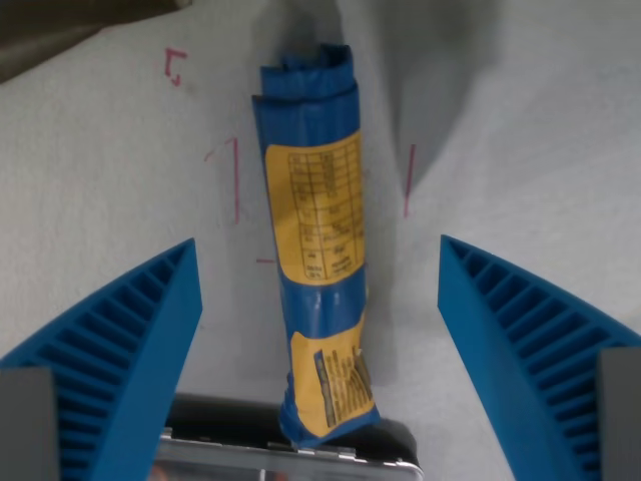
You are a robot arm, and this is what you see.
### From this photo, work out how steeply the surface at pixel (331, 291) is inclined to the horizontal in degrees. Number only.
14

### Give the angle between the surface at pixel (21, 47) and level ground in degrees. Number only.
24

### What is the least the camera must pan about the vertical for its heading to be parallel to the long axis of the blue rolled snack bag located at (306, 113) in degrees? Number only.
5

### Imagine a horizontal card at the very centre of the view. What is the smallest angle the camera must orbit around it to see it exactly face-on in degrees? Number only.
24

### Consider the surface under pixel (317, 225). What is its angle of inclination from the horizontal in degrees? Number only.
8

